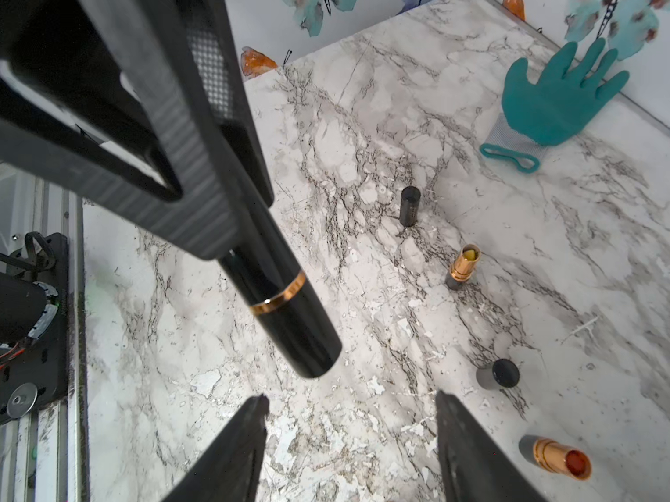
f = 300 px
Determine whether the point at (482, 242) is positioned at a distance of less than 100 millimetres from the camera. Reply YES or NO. NO.
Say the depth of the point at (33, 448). Roughly 293 millimetres.
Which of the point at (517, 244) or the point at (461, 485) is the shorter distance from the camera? The point at (461, 485).
